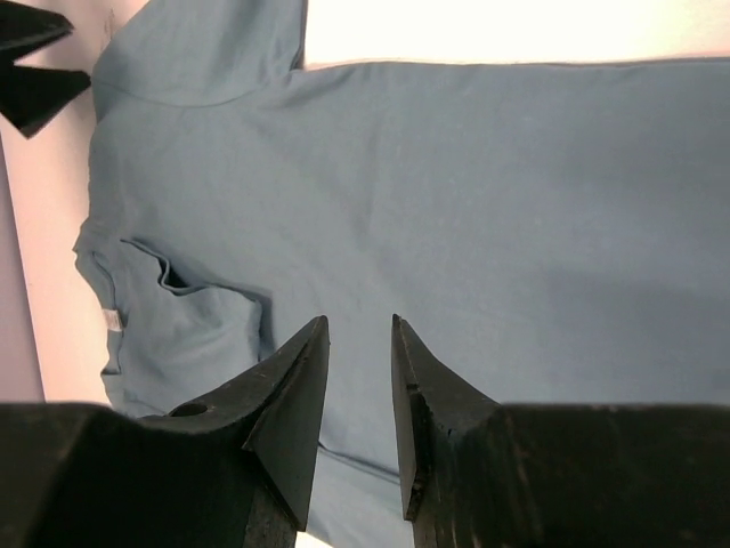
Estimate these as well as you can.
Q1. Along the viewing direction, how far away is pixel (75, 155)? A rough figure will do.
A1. I'd estimate 18 inches.

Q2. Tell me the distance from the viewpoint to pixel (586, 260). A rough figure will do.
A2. It's 9 inches away.

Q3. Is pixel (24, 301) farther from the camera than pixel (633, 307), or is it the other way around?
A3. Looks like pixel (24, 301).

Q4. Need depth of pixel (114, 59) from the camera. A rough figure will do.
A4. Around 15 inches.

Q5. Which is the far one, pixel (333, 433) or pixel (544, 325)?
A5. Probably pixel (333, 433).

